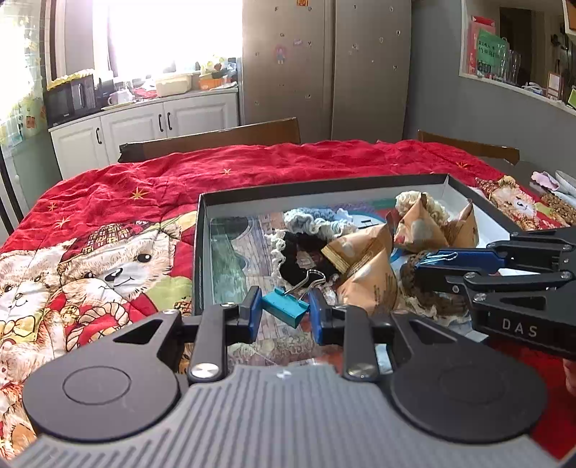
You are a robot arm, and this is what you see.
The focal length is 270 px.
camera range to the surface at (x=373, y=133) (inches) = 53.2
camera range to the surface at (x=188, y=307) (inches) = 7.2
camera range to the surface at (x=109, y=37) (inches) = 51.6
